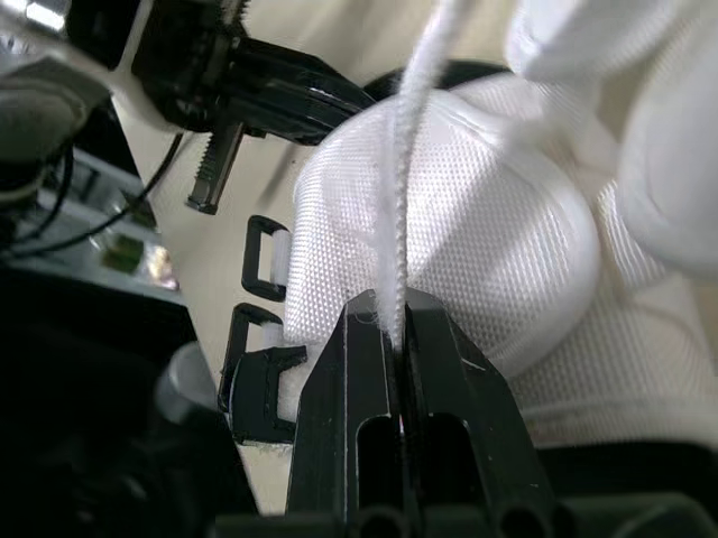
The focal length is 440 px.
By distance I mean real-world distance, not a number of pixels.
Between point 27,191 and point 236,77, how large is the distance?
20.9 centimetres

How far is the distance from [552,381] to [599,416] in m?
0.010

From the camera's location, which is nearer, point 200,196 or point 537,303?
point 537,303

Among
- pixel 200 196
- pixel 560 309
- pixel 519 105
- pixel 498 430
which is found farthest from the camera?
pixel 200 196

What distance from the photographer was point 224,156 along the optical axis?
0.639 ft

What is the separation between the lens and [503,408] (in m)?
0.064

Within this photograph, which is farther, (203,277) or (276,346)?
(203,277)

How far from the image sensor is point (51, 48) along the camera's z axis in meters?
0.140

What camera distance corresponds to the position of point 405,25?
0.741 feet

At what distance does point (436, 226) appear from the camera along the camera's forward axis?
0.107 m

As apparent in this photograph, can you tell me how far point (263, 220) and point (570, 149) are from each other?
10.2 cm

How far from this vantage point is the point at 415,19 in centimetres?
22.3

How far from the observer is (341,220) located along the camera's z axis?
0.394 feet

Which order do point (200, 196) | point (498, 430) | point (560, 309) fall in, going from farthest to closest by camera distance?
point (200, 196) → point (560, 309) → point (498, 430)

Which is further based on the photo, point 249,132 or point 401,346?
point 249,132

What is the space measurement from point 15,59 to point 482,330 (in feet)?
0.835

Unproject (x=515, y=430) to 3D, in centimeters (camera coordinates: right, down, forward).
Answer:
(2.1, 2.2, 6.1)

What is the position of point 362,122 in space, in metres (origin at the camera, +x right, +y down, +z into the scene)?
(0.000, -0.046, 0.133)

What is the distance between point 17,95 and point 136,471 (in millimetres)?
281

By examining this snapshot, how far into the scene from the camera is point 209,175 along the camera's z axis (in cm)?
19.5

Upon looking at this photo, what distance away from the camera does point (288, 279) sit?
126 mm

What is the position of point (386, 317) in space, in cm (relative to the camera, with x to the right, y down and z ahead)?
(0.4, 0.8, 7.8)

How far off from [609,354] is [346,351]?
5.5 centimetres
